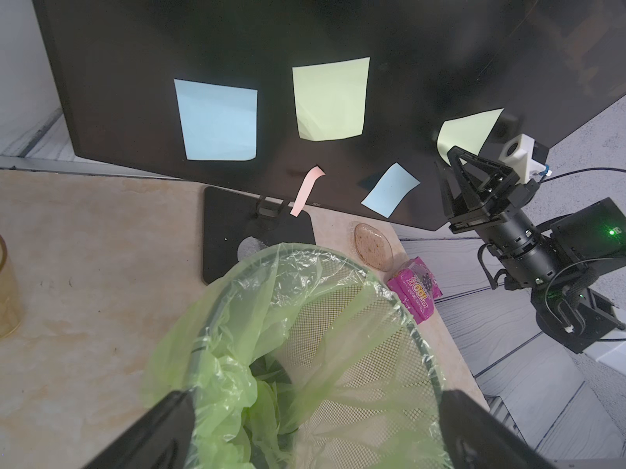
distance from camera to point (320, 216)? A rough figure will do. Tell me briefly.
67 cm.
distance from camera to point (241, 197)? A rough figure will do. Tell me briefly.
54 cm.
distance from camera to point (527, 174)? A rough figure will do. Tell me briefly.
32 cm.
distance from camera to point (32, 371)? A rough figure will do. Tell me briefly.
28 cm.
